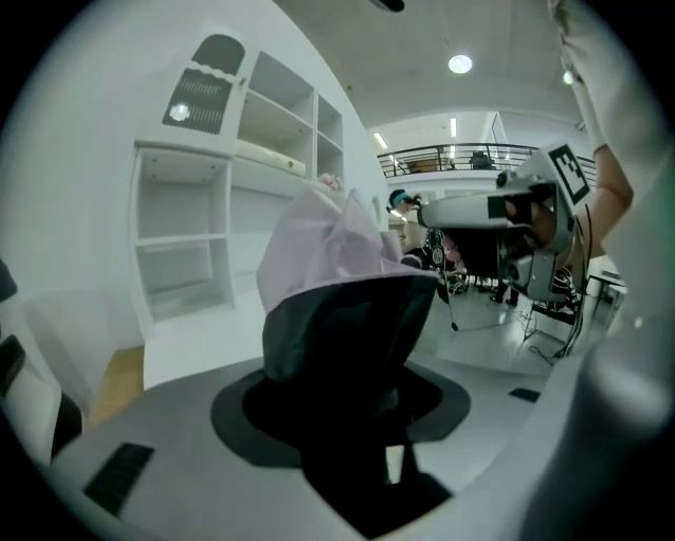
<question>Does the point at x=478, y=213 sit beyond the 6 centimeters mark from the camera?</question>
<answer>Yes</answer>
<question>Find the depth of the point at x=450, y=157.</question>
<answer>270 centimeters</answer>
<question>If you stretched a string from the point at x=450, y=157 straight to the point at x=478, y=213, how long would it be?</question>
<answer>435 centimeters</answer>
